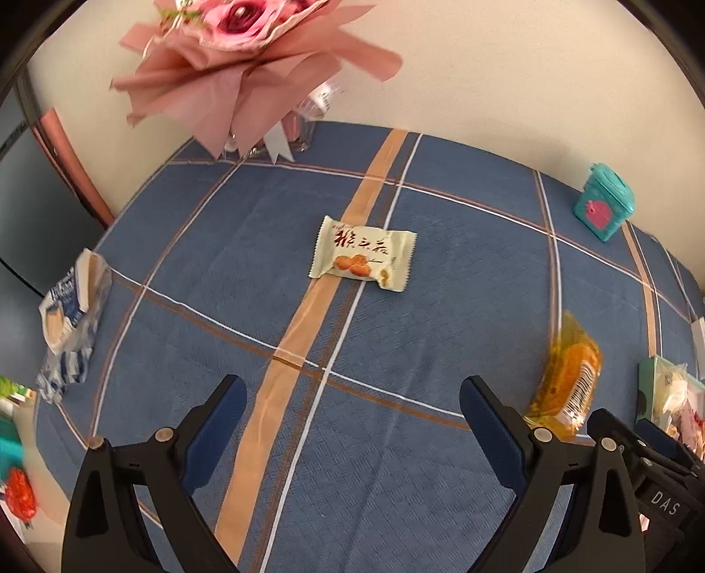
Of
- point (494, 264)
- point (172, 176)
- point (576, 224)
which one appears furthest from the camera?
point (172, 176)

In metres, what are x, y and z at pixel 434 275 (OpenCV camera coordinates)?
(0.076, -0.025, 0.239)

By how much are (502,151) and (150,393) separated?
55.5cm

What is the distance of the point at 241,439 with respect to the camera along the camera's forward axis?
18.1cm

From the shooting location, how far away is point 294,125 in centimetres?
31.4

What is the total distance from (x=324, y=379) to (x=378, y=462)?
0.076 meters

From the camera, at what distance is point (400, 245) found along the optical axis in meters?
0.242

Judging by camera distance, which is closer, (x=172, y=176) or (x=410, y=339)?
(x=410, y=339)

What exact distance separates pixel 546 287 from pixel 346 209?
9.00 inches

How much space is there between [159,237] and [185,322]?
14.9cm

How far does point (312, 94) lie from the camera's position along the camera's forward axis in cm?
21.9

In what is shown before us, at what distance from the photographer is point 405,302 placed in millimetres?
229

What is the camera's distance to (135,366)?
206mm

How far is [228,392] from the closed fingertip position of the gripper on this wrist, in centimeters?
6.1

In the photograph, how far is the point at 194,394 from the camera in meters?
0.196

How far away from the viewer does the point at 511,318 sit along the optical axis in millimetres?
217

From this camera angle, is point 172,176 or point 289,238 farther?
point 172,176

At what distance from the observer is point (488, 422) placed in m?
0.079

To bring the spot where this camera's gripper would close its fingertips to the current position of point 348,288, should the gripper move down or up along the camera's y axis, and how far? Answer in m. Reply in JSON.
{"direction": "up", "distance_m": 0.048}

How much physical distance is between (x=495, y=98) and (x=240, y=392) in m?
0.444

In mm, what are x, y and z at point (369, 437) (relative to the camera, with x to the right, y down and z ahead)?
(13, 99, 182)

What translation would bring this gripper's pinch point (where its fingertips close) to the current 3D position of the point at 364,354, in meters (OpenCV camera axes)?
(0.010, 0.005, 0.080)

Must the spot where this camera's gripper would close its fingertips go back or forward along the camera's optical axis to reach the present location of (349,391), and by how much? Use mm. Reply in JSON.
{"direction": "forward", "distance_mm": 67}

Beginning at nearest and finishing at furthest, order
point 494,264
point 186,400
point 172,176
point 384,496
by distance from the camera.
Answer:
point 384,496
point 186,400
point 494,264
point 172,176

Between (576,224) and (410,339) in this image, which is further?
(576,224)

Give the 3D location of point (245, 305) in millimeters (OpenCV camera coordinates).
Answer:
(-96, 2, 233)

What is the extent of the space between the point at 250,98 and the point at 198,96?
0.060m
